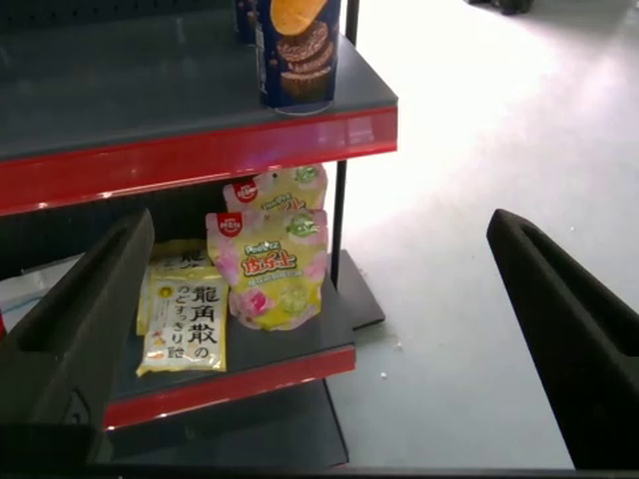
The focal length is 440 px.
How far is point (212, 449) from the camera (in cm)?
97.5
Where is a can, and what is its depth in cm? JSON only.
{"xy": [296, 21], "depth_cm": 30.8}
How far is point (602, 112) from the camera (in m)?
2.221
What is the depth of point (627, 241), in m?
1.660
